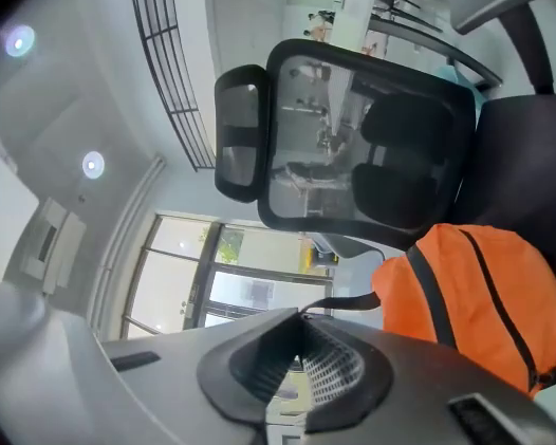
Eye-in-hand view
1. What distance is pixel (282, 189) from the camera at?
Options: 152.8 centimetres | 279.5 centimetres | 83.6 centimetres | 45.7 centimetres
45.7 centimetres
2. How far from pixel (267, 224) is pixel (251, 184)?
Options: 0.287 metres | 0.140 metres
0.140 metres
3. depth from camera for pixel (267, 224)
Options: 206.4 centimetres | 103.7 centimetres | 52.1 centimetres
52.1 centimetres
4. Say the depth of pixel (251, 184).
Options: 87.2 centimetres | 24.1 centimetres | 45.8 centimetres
45.8 centimetres
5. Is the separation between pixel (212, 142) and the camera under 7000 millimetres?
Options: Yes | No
Yes
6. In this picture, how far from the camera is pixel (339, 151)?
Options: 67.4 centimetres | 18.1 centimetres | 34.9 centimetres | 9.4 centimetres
34.9 centimetres
